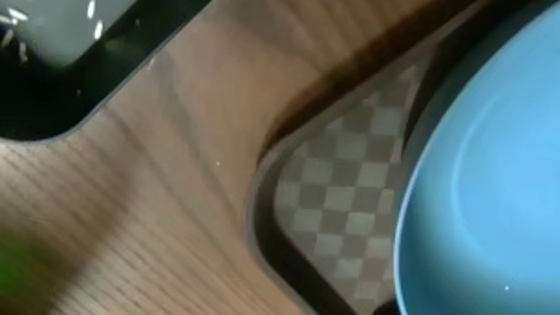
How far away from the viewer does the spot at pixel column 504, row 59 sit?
Around 237mm.

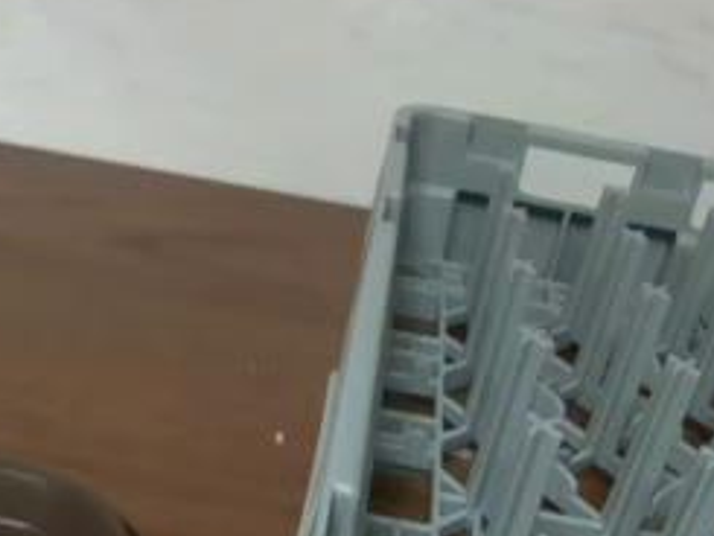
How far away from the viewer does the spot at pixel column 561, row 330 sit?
Around 491mm.

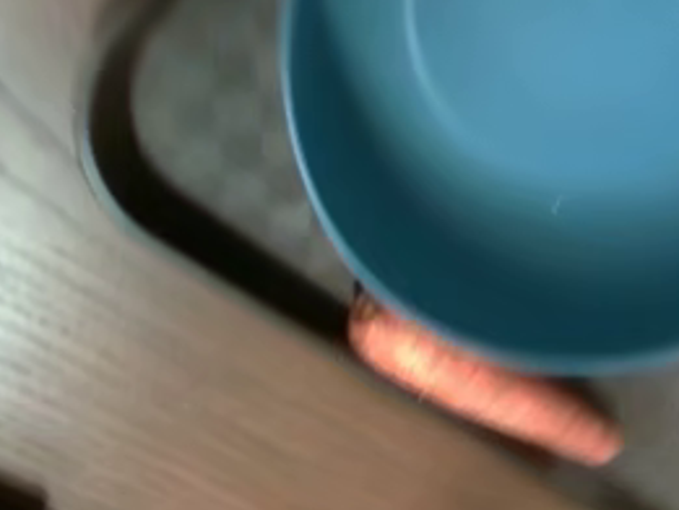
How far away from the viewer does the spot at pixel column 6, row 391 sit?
Around 269mm.

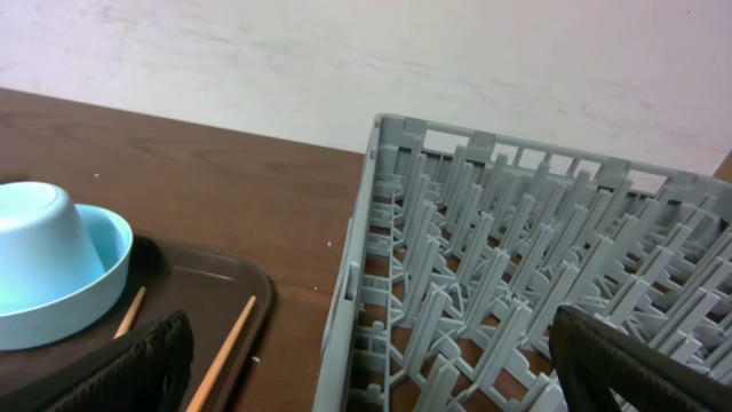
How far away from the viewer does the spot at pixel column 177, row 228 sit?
Around 377mm.

